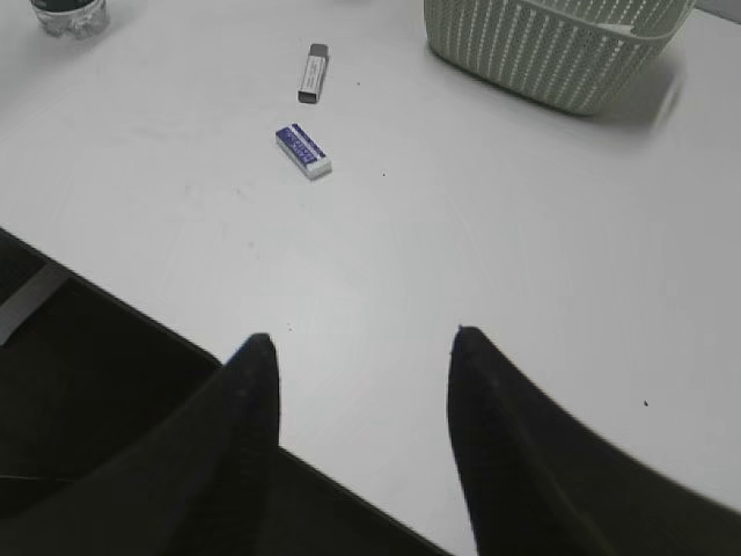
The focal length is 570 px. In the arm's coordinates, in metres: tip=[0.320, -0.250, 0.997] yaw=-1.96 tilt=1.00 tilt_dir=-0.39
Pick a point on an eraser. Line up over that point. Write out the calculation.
Eraser: at (303, 151)
Where the gripper would land: (356, 522)
Error right in the picture: about -0.039 m
Error up in the picture: about 0.251 m
Picture right, in the arm's axes = (cos(yaw), sin(yaw)) = (cos(-1.96), sin(-1.96)) = (-0.379, -0.925)
Picture up, in the arm's axes = (-sin(yaw), cos(yaw)) = (0.925, -0.379)
Move = error right * picture right + error up * picture up = -0.039 * (-0.379, -0.925) + 0.251 * (0.925, -0.379) = (0.247, -0.059) m
Goal = tip + move = (0.320, -0.250) + (0.247, -0.059) = (0.567, -0.309) m
Length of the move = sqrt(0.247^2 + (-0.059)^2) = 0.254 m
Already lined up (within 0.02 m)? 0.254 >= 0.02, so no
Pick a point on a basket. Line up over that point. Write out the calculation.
Basket: at (544, 53)
Where the gripper would land: (356, 522)
Error right in the picture: about 0.143 m
Error up in the picture: about 0.320 m
Picture right, in the arm's axes = (cos(yaw), sin(yaw)) = (cos(-1.96), sin(-1.96)) = (-0.379, -0.925)
Picture up, in the arm's axes = (-sin(yaw), cos(yaw)) = (0.925, -0.379)
Move = error right * picture right + error up * picture up = 0.143 * (-0.379, -0.925) + 0.320 * (0.925, -0.379) = (0.242, -0.254) m
Goal = tip + move = (0.320, -0.250) + (0.242, -0.254) = (0.562, -0.504) m
Length of the move = sqrt(0.242^2 + (-0.254)^2) = 0.351 m
Already lined up (within 0.02 m)? 0.351 >= 0.02, so no
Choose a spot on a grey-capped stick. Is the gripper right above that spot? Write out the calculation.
Grey-capped stick: at (313, 72)
Where the gripper would land: (356, 522)
Error right in the picture: about -0.036 m
Error up in the picture: about 0.341 m
Picture right, in the arm's axes = (cos(yaw), sin(yaw)) = (cos(-1.96), sin(-1.96)) = (-0.379, -0.925)
Picture up, in the arm's axes = (-sin(yaw), cos(yaw)) = (0.925, -0.379)
Move = error right * picture right + error up * picture up = -0.036 * (-0.379, -0.925) + 0.341 * (0.925, -0.379) = (0.329, -0.096) m
Goal = tip + move = (0.320, -0.250) + (0.329, -0.096) = (0.649, -0.346) m
Length of the move = sqrt(0.329^2 + (-0.096)^2) = 0.343 m
Lined up (within 0.02 m)? 0.343 >= 0.02, so no
